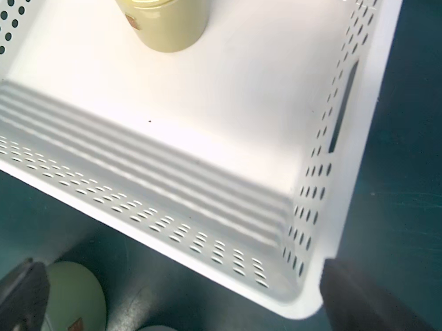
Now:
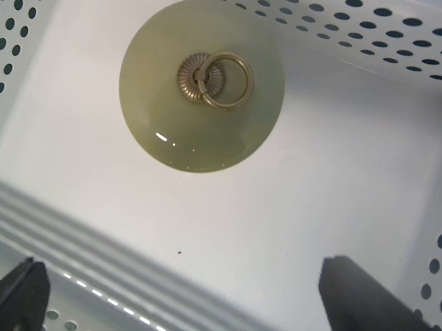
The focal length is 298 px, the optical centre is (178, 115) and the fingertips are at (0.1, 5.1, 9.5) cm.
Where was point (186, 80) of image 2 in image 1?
out of view
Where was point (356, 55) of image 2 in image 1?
out of view
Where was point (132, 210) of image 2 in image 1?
[117, 94]
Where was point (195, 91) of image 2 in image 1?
out of view
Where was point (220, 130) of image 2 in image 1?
out of view
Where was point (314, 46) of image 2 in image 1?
out of view
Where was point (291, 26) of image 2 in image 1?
out of view
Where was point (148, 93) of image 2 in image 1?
out of view
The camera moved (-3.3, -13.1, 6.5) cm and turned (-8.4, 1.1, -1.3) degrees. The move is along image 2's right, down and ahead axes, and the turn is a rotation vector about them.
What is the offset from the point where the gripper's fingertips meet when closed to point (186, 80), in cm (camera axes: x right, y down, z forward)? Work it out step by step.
Same point in image 1: out of view, so can't triangulate
Depth ≈ 13.3 cm
Right of the camera = (x - centre x) × depth / focal length = (186 - 178) × 13.3 / 298 = 0.4 cm
Down from the camera = (y - centre y) × depth / focal length = (80 - 115) × 13.3 / 298 = -1.6 cm
From the fingertips = (right, down, depth) - fingertips = (0.4, -1.6, 13.3) - (0.1, 5.1, 9.5) = (0.3, -6.7, 3.8) cm
Between the fingers? no
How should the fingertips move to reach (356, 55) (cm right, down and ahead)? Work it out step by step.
Same point in image 1: out of view, so can't triangulate
Depth ≈ 20.4 cm
Right of the camera ≈ 12.2 cm
Down from the camera ≈ -3.8 cm
From the fingertips = (right, down, depth) - fingertips = (12.2, -3.8, 20.4) - (0.1, 5.1, 9.5) = (12.1, -8.9, 10.9) cm
Between the fingers? no
